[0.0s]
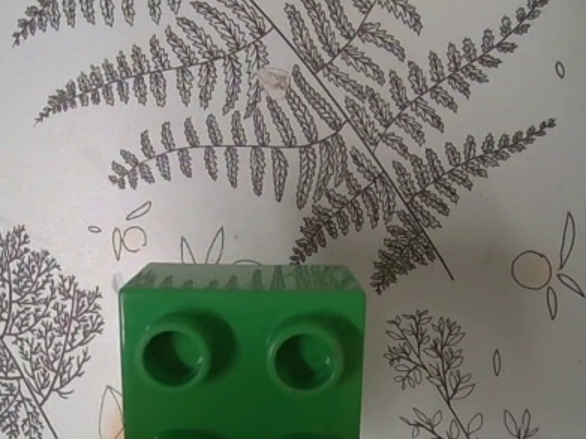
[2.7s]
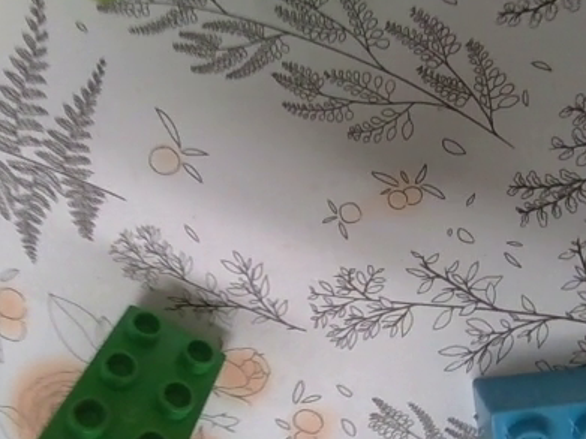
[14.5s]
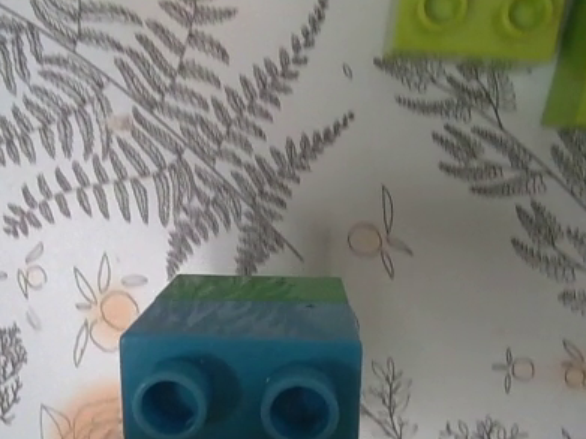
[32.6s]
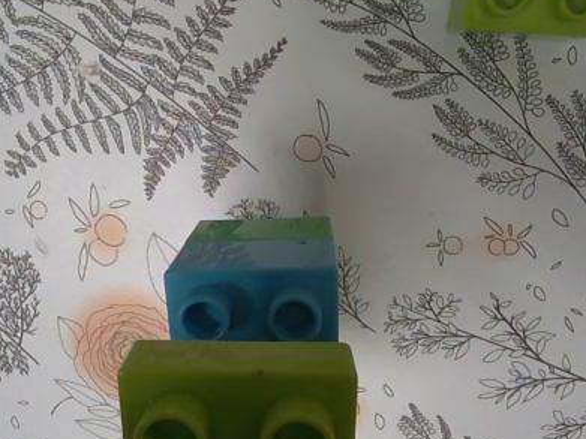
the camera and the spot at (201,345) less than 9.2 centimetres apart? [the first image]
yes
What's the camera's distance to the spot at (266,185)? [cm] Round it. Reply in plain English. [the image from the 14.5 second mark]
That's 15 centimetres.
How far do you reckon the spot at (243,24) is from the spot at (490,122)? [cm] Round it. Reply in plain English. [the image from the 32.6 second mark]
I get 7 centimetres.
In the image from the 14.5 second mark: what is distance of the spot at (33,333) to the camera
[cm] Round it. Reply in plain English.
I'd say 15 centimetres.
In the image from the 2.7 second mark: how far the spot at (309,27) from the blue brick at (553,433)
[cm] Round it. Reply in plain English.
About 12 centimetres.
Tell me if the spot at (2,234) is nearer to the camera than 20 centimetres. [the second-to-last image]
yes
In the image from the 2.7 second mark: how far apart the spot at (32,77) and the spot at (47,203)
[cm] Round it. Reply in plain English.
My estimate is 3 centimetres.
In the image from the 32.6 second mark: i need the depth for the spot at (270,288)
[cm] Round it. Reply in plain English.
It's roughly 10 centimetres from the lens.
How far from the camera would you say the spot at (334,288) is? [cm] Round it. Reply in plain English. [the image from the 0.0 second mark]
Around 8 centimetres.
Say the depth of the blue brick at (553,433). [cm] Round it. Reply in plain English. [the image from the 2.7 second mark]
Close to 15 centimetres.
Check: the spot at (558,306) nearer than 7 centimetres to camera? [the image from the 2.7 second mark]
no
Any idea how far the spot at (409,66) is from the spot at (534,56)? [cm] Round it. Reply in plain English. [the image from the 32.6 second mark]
Straight line: 3 centimetres.
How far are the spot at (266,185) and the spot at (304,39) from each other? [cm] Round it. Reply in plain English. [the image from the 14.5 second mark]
~4 centimetres
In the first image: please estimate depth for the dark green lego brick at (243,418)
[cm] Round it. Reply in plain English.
Around 8 centimetres.
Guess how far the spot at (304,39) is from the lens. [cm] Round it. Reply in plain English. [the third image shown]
The spot at (304,39) sits about 14 centimetres away.
